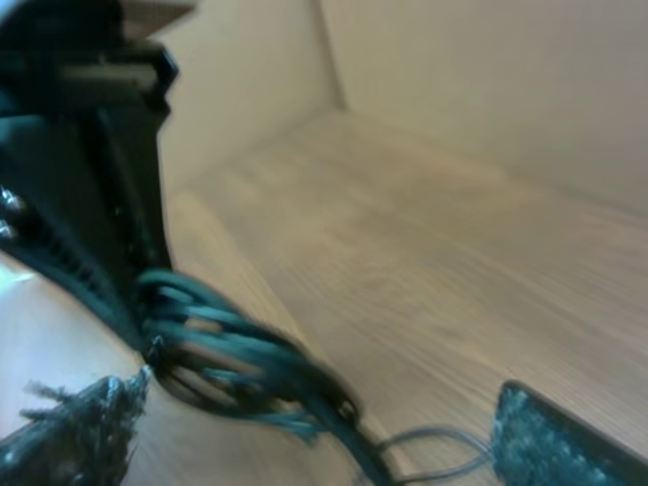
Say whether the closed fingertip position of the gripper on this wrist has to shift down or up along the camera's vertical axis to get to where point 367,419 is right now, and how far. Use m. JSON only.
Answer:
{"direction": "down", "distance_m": 0.130}

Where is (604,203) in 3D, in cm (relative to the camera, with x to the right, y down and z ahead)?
(33.7, -4.8, 52.5)

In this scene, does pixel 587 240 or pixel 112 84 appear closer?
pixel 112 84

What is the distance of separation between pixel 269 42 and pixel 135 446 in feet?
2.497

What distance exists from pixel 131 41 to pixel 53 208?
68 millimetres

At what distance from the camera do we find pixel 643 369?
372 millimetres

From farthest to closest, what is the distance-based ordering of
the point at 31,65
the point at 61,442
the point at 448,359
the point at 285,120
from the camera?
1. the point at 285,120
2. the point at 448,359
3. the point at 31,65
4. the point at 61,442

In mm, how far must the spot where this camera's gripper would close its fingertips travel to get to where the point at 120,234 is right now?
93

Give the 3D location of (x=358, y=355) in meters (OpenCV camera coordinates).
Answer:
(0.037, 0.120, 0.467)

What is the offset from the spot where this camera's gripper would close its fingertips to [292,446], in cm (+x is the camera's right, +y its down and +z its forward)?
(-2.9, 15.7, 31.7)

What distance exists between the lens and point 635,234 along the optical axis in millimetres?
483

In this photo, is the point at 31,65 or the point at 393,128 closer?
the point at 31,65

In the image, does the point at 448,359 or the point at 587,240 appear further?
the point at 587,240

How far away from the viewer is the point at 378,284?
0.540 m

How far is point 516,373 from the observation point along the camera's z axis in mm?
401

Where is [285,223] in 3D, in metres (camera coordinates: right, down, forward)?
(-0.062, -0.032, 0.703)

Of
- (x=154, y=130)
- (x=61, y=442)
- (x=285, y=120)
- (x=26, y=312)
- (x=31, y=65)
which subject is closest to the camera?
(x=61, y=442)

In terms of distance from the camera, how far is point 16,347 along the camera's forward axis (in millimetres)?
661

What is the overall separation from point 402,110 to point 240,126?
35.5 cm

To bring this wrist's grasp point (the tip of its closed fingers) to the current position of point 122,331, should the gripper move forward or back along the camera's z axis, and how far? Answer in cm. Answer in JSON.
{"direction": "forward", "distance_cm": 5.2}

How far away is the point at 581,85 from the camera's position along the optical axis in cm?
47.5

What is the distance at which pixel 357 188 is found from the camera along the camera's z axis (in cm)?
72.2

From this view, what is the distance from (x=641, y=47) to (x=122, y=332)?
1.615ft

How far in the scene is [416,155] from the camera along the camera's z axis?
0.743 meters

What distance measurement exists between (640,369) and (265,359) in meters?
0.381

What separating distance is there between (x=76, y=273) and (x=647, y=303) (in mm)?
476

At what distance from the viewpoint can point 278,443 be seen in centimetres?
41.8
